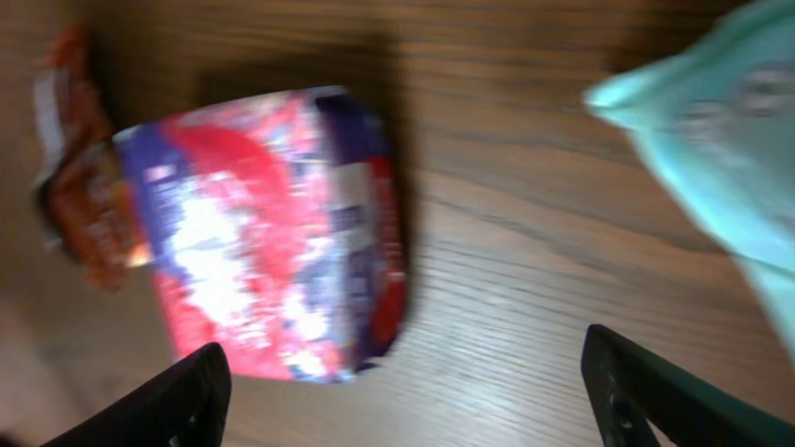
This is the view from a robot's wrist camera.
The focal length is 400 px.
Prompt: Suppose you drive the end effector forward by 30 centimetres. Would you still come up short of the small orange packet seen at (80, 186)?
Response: No

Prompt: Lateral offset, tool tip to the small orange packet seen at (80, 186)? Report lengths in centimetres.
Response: 18.6 centimetres to the left

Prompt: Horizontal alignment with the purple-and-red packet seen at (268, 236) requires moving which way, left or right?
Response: Left

